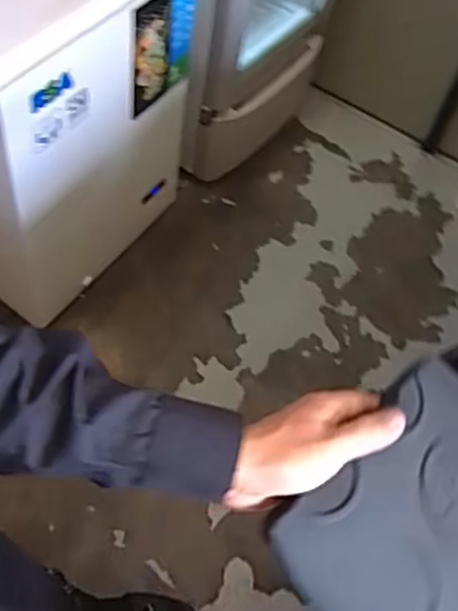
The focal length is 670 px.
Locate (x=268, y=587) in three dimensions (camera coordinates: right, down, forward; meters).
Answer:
(0.071, 0.543, 1.506)

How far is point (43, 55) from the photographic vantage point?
3.344 ft

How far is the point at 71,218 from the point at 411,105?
1.268 m

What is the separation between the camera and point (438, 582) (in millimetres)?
538

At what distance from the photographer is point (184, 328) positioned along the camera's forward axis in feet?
5.886

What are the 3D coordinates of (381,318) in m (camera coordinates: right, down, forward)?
(0.401, 0.017, 1.863)

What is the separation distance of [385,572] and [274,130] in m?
1.799

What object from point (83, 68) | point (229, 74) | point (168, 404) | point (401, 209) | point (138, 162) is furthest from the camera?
point (401, 209)

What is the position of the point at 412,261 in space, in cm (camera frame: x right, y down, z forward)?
(52.5, -14.3, 197.9)

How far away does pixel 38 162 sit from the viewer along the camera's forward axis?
3.875ft

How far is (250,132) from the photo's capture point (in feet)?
6.886

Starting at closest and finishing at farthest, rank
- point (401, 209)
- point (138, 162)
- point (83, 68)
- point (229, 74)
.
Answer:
point (83, 68), point (138, 162), point (229, 74), point (401, 209)

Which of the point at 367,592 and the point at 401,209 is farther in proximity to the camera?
the point at 401,209

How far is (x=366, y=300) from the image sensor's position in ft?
6.211

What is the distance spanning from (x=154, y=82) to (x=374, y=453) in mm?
1054

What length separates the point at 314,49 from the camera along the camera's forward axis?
6.564 feet

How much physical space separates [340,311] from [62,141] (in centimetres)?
95.4

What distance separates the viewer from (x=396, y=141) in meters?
2.244

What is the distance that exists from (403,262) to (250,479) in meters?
1.574

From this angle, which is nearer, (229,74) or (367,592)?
(367,592)

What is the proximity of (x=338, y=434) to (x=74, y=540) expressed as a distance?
1.128 metres

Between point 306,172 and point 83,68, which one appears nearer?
point 83,68

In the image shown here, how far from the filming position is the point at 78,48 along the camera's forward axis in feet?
3.538
